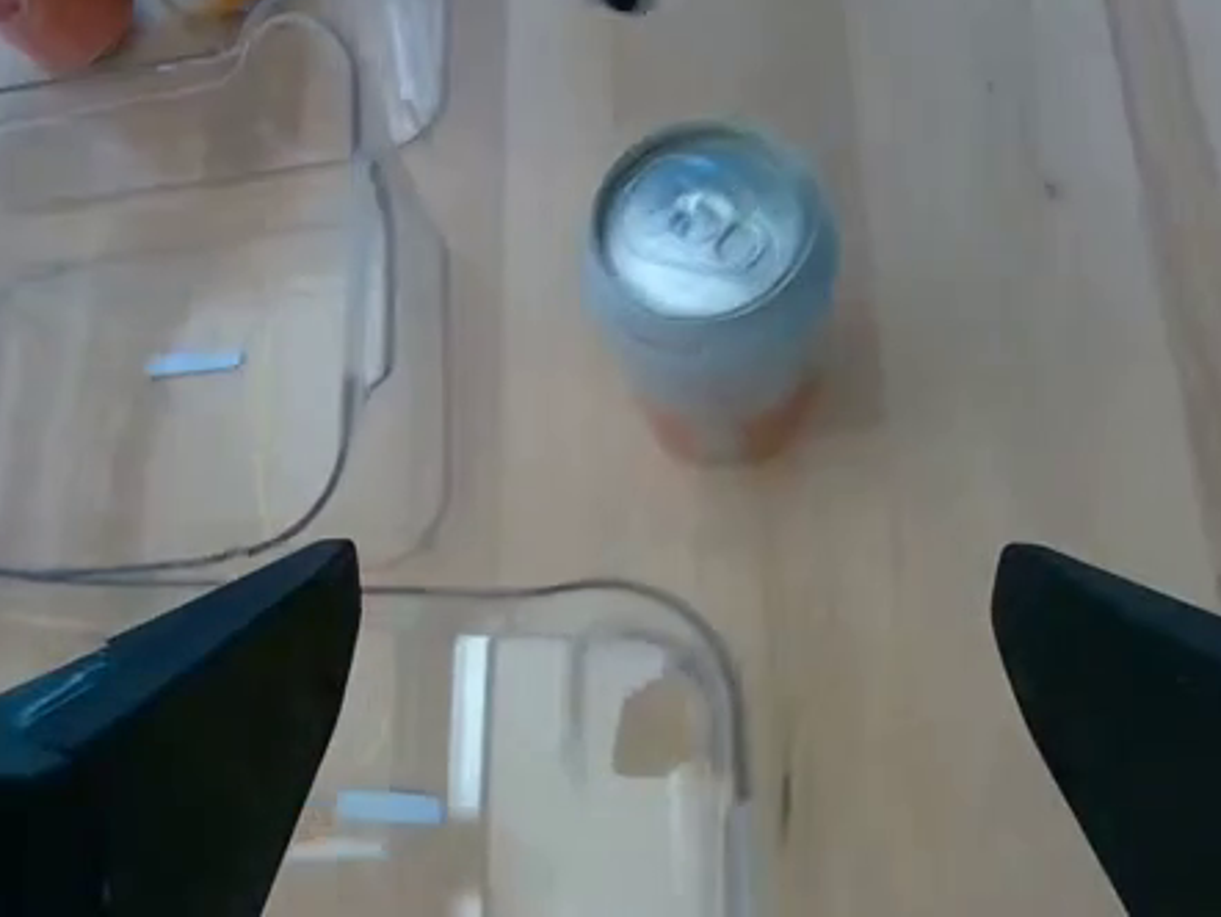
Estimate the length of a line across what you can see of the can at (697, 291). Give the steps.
Actual size ≈ 6.0 cm
Opposite edges: (587, 279), (829, 307)
Size in pixels = √((829 - 587)² + (307 - 279)²) = 244 px
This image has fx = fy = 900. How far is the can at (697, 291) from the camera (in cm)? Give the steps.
Distance = focal length × actual size / size in pixels = 900 × 6.0 / 244 = 22.1 cm
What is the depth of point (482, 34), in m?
0.397
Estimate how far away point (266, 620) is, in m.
0.083
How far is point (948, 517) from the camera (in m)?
0.302
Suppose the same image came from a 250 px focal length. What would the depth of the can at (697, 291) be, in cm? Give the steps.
Distance = focal length × actual size / size in pixels = 250 × 6.0 / 244 = 6.1 cm
